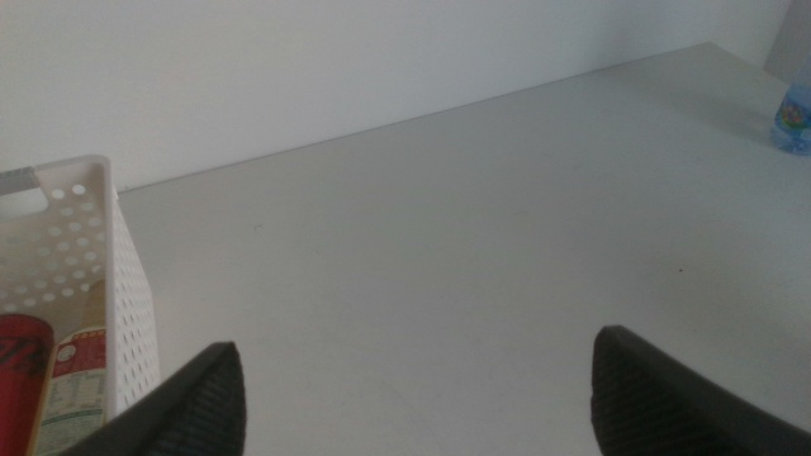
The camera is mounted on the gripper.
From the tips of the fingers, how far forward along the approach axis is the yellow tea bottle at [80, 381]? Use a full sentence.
To be level with the yellow tea bottle at [80, 381], the gripper must still advance 20.1 cm.
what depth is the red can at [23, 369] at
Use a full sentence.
The distance from the camera to the red can at [23, 369] is 39.9 cm.
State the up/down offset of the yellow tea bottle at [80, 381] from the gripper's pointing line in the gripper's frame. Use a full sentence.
The gripper's vertical error to the yellow tea bottle at [80, 381], expressed in its own frame, is 14.6 cm down.
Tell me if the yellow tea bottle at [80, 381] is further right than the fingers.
No.
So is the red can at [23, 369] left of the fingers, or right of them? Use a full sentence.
Relative to my fingers, the red can at [23, 369] is on my left.
